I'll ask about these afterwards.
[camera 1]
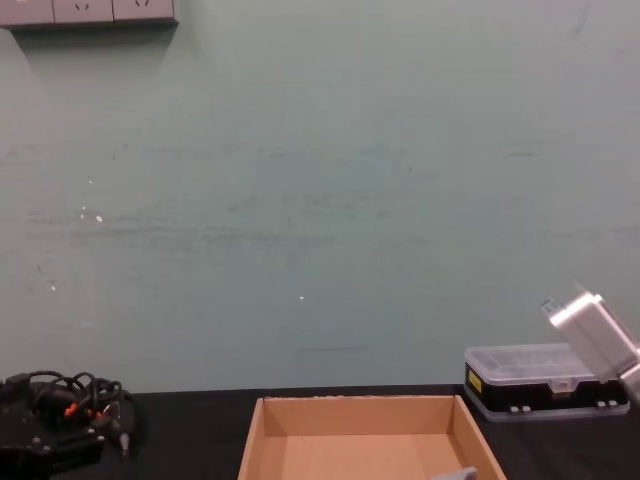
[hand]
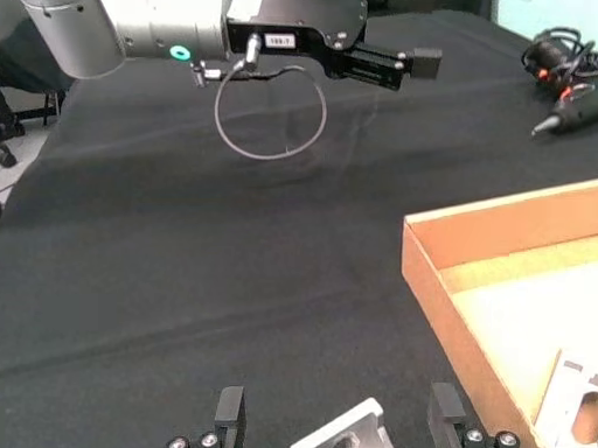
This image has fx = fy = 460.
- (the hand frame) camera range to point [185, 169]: 401 mm.
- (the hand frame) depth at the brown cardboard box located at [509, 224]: 266 mm.
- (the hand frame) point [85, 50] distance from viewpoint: 344 mm.
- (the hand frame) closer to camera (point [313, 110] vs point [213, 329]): Point [213, 329].
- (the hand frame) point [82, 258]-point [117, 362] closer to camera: Point [117, 362].
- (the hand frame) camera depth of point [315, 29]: 315 mm.
